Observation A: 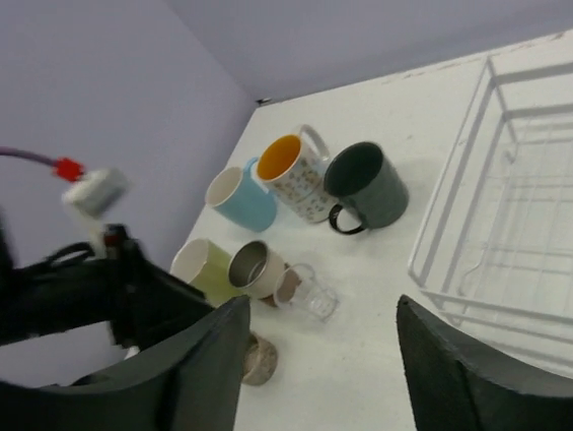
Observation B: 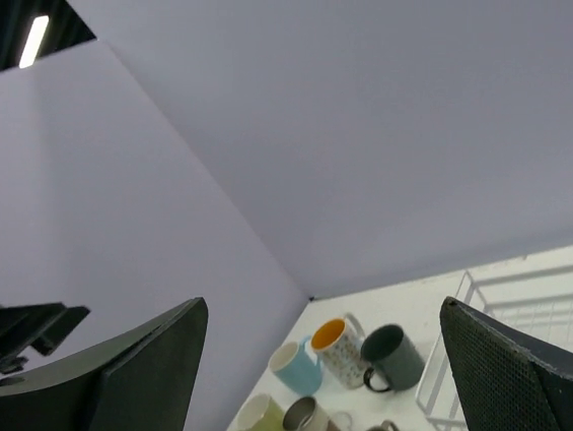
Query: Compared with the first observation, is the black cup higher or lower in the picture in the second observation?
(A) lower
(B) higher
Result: (A)
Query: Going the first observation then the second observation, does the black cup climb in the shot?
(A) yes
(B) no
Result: (B)
